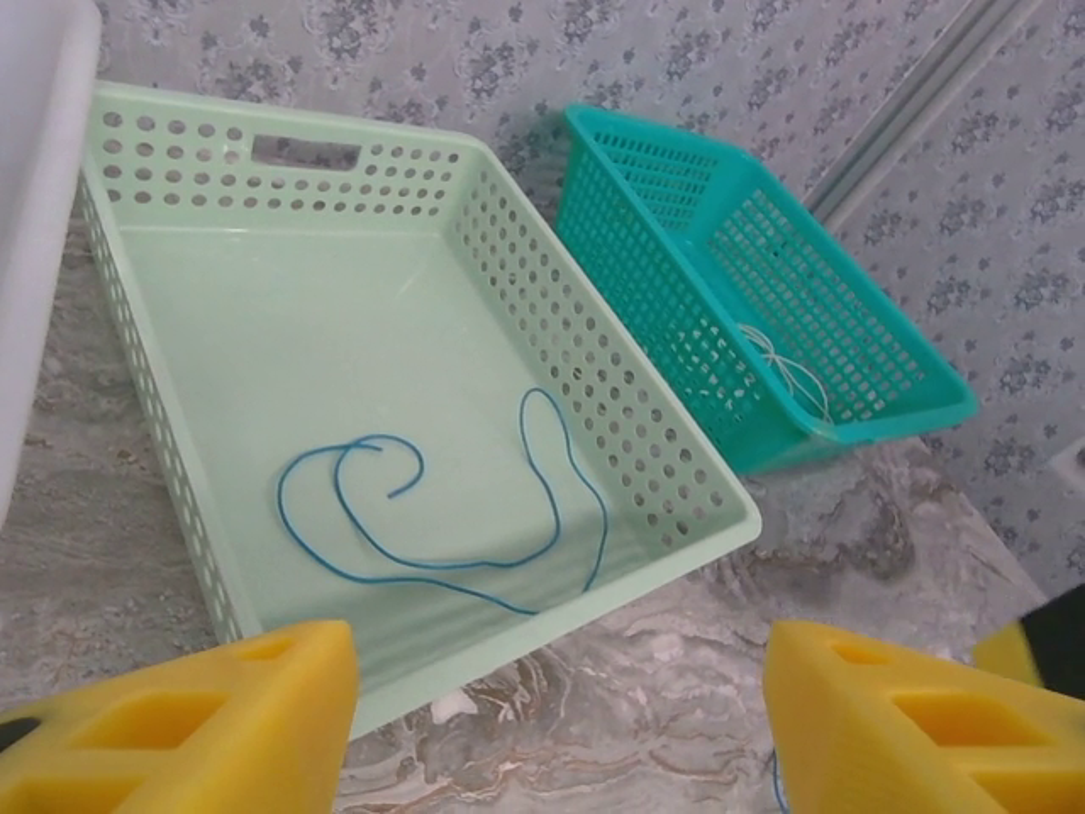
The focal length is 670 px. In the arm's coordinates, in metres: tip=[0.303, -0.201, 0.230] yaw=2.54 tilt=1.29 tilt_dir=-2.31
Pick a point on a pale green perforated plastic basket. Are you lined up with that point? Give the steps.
Pale green perforated plastic basket: at (678, 458)
Where the gripper would land if lowered straight down: below the picture
Gap right in the picture ≈ 0.146 m
Gap up in the picture ≈ 0.214 m
Picture right, in the arm's axes = (cos(yaw), sin(yaw)) = (cos(2.54), sin(2.54)) = (-0.824, 0.566)
Picture up, in the arm's axes = (-sin(yaw), cos(yaw)) = (-0.566, -0.824)
Move = gap right × picture right + gap up × picture up = 0.146 × (-0.824, 0.566) + 0.214 × (-0.566, -0.824) = (-0.241, -0.094) m
New position = tip + move = (0.303, -0.201) + (-0.241, -0.094) = (0.062, -0.295) m
Distance to move = √((-0.241)² + (-0.094)²) = 0.259 m
Lined up (within 0.02 m)? 0.259 ≥ 0.02, so no
